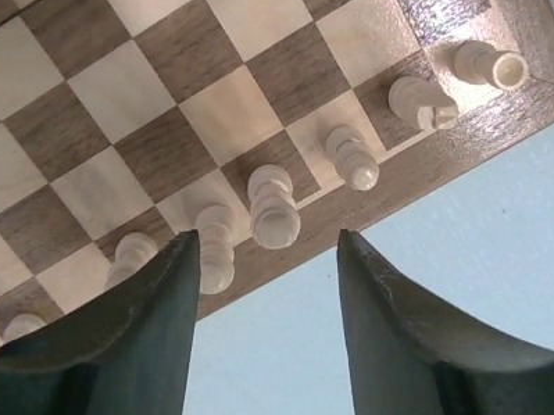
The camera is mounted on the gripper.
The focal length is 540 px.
How far does the camera sit from pixel (510,265) (cm)?
Answer: 26.9 centimetres.
How far is pixel (508,318) beyond pixel (131,17) as seen from the camera (cm)?
Answer: 8.5 centimetres.
Estimate the camera's range to pixel (53,182). In cm, please.
Answer: 21.6 centimetres.
Work out how far pixel (289,289) is from the camera's viewpoint. In cm, please.
Answer: 26.7 centimetres.
In this picture, how far from the camera is pixel (146,61) (cm)?
Answer: 20.1 centimetres.
dist pixel (146,61) to pixel (508,318) (cm)?
Answer: 21.5 centimetres.
